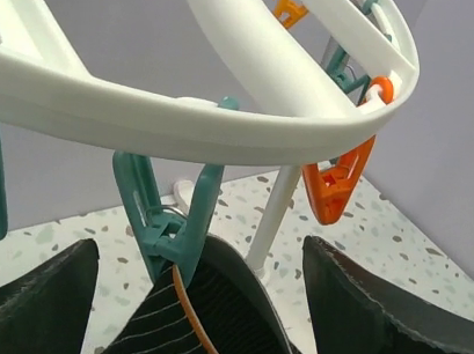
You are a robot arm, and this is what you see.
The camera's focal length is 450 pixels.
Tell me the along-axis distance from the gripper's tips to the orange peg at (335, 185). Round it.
Looks like 5 centimetres.
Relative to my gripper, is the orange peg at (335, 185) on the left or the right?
For the orange peg at (335, 185), it's right.
